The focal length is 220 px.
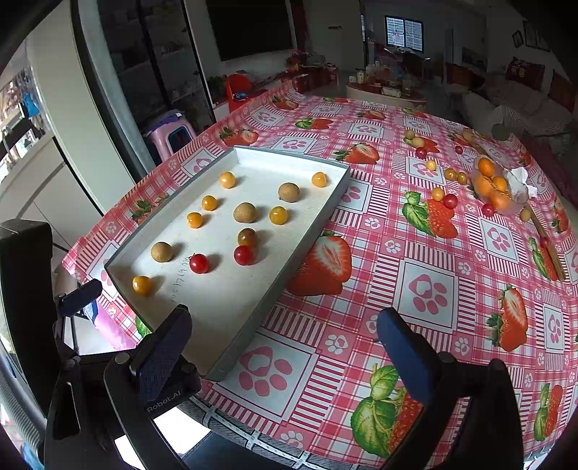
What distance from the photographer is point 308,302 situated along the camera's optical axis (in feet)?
0.675

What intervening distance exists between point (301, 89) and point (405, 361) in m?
3.402

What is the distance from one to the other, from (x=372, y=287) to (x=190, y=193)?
0.934ft

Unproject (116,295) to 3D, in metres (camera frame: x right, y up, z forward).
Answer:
(-0.224, -0.066, 0.233)

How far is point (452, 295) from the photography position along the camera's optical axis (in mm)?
181

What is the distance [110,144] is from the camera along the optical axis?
0.849m

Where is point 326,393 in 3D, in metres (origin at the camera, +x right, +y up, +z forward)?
(0.035, -0.120, 0.151)

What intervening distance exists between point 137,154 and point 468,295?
4.852 feet

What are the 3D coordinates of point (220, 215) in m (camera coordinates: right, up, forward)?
(-0.084, 0.043, 0.291)

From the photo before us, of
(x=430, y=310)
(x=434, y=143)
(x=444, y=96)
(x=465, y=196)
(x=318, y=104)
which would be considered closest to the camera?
(x=430, y=310)

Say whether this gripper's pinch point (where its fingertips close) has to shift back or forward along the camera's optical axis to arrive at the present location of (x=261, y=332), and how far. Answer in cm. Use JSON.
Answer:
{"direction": "forward", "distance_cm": 6.3}

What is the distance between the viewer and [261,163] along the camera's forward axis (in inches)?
13.90

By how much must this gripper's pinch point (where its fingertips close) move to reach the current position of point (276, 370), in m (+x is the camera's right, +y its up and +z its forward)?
(-0.007, -0.068, 0.040)

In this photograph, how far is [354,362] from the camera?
0.537 feet

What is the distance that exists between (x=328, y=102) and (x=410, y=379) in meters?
0.718

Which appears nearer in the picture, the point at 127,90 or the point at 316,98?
the point at 316,98

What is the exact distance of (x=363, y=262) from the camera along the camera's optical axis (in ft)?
0.736

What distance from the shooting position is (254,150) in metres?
0.343

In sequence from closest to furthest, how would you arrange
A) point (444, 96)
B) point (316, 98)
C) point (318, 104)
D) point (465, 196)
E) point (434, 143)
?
point (465, 196) < point (434, 143) < point (318, 104) < point (316, 98) < point (444, 96)

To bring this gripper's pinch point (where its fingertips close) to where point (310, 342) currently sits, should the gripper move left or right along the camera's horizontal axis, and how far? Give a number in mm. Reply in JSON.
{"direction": "right", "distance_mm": 22}

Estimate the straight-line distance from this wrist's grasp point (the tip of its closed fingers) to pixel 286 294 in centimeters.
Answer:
8.4

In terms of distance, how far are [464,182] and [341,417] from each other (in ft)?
1.274

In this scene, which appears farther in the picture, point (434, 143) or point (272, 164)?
point (434, 143)

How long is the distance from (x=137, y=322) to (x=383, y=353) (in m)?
0.262

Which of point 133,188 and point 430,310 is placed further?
point 133,188

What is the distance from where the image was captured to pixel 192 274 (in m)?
0.235

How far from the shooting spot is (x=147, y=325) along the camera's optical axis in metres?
0.171
